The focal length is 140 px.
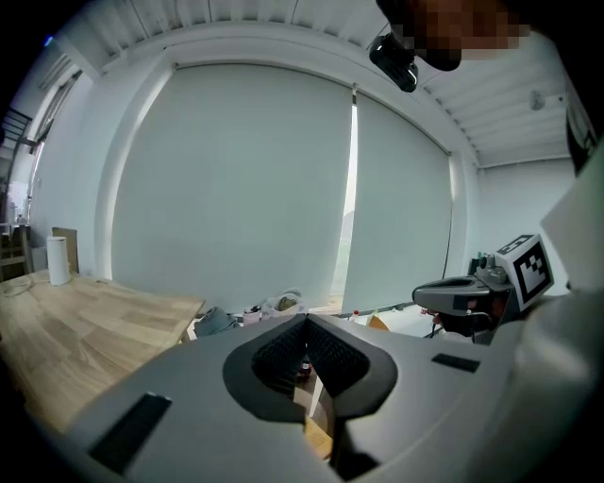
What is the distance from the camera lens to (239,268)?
2.808ft

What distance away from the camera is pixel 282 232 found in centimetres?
90.4

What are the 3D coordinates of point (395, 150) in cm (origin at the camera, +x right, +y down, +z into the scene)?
(86.0, -87.2, 104.6)

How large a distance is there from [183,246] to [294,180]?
2.739 feet

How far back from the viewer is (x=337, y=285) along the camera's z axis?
42.51 inches

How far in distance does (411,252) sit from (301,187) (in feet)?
3.964

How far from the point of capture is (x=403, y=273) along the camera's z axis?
119.8 cm

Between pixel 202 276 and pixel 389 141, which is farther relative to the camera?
pixel 389 141

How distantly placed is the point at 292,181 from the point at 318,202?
22.4 centimetres

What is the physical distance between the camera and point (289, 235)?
0.918 metres

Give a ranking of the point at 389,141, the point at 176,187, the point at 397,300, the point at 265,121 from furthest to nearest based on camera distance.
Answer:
the point at 397,300 > the point at 389,141 > the point at 265,121 > the point at 176,187

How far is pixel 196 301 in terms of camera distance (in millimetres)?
555

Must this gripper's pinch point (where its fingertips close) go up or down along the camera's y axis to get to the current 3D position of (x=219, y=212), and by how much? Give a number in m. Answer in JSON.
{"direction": "up", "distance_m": 0.245}

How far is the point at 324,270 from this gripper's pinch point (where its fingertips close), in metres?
0.924

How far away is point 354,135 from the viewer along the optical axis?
3.107 ft

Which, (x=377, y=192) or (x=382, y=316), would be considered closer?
(x=377, y=192)

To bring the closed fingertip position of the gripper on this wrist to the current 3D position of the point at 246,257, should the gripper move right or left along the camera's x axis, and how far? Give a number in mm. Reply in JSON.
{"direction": "left", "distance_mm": 364}

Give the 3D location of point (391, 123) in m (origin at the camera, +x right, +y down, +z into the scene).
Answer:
(0.862, -1.190, 1.013)

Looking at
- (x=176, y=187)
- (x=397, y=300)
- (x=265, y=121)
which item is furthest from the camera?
(x=397, y=300)

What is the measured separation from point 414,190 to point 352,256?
968 millimetres

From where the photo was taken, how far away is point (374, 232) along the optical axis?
1050 mm

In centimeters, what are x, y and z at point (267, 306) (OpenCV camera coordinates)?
(-22.9, 39.9, 85.6)

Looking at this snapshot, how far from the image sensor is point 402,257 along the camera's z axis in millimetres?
1168

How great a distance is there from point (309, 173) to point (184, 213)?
0.849 m

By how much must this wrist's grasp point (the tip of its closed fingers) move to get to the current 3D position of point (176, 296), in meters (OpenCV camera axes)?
(-0.634, 0.208, 0.435)

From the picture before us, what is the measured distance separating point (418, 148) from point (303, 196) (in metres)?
1.476

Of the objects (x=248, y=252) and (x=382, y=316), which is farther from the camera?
(x=382, y=316)
